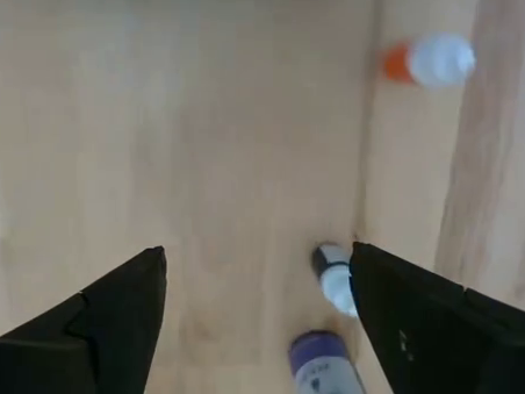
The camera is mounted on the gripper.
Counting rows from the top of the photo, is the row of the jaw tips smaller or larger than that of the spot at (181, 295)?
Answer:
Smaller.
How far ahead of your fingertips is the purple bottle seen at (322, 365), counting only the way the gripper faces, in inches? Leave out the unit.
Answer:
1.9
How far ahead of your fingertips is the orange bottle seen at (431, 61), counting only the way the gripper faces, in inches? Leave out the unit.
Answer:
2.2
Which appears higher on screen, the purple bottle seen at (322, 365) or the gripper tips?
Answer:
The gripper tips.
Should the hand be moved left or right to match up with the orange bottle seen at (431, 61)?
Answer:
right
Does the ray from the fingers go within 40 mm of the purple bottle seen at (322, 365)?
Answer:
No.
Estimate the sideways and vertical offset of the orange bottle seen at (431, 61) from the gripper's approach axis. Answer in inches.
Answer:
right: 2.8, then up: 2.1
